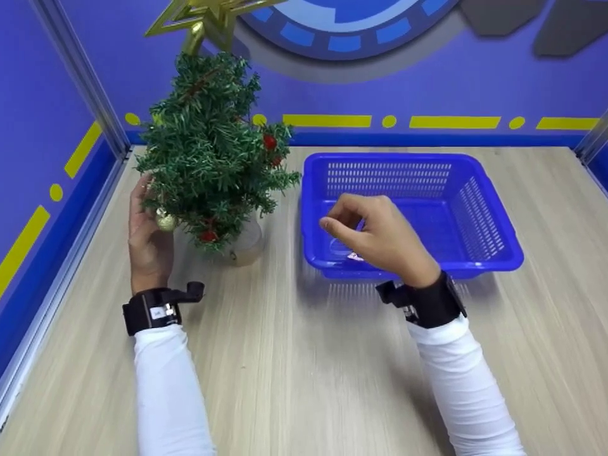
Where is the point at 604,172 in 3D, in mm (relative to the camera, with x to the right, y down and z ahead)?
(770, -142, 857)

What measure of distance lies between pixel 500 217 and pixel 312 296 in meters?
0.352

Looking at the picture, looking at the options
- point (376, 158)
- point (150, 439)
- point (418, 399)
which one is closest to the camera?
point (150, 439)

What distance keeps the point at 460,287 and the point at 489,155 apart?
15.99 inches

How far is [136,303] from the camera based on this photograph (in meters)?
0.487

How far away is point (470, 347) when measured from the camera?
40.1 centimetres

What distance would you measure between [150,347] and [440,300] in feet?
1.239

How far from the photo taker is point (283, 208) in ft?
2.394

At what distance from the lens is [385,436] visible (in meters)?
0.474

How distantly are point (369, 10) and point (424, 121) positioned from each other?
0.978 ft

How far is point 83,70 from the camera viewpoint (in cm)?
70.3

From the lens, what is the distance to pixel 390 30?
0.667 metres

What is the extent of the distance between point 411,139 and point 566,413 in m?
0.627

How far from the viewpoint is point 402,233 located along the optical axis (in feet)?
1.312

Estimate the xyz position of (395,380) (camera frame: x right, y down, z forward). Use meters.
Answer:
(0.142, 0.234, 0.520)

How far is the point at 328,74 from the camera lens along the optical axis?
74.8cm

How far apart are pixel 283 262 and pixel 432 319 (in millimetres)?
314

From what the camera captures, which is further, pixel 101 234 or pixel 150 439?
pixel 101 234

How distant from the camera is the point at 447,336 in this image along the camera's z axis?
0.397 metres

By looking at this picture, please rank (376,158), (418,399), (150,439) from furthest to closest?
(376,158) > (418,399) > (150,439)

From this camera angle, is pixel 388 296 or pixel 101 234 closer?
pixel 388 296

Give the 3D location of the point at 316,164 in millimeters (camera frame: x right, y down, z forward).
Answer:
(26, -123, 648)
